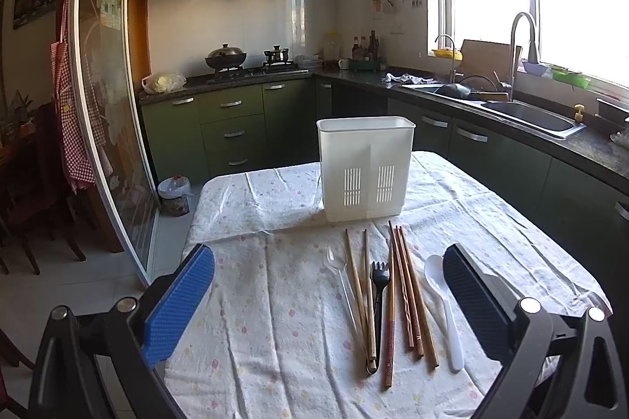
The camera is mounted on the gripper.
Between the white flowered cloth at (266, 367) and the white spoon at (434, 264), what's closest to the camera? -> white flowered cloth
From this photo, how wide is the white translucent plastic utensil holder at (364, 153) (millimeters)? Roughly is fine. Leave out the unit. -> 138
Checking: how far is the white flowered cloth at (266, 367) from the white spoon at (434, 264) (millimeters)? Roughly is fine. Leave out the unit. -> 255
